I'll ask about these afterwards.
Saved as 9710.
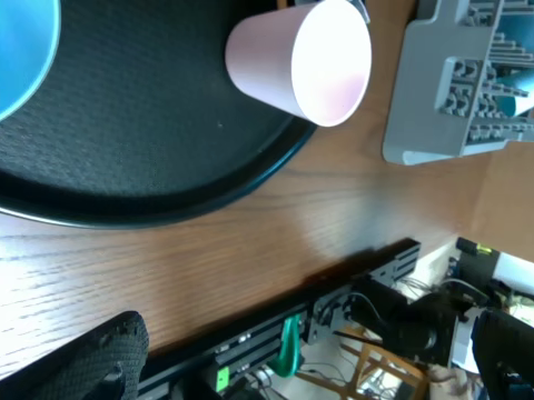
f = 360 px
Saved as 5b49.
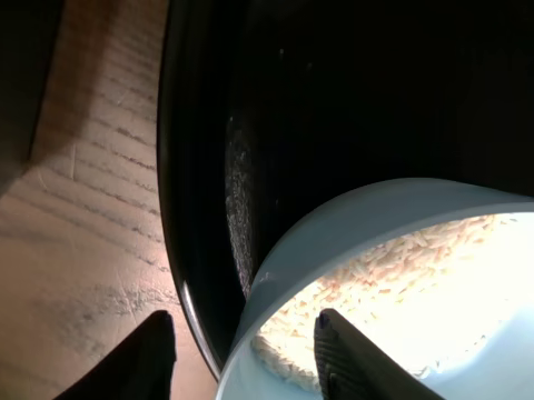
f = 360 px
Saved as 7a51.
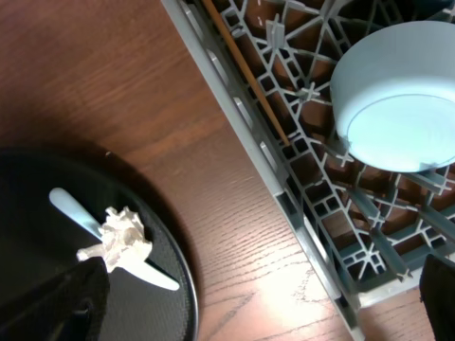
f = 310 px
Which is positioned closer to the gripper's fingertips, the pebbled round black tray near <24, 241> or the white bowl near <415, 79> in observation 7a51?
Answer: white bowl
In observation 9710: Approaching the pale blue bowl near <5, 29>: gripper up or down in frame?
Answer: up
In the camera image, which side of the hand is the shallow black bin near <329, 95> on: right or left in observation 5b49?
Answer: right
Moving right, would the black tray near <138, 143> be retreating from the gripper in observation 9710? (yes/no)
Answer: No
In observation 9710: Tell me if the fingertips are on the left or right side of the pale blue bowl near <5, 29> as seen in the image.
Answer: right
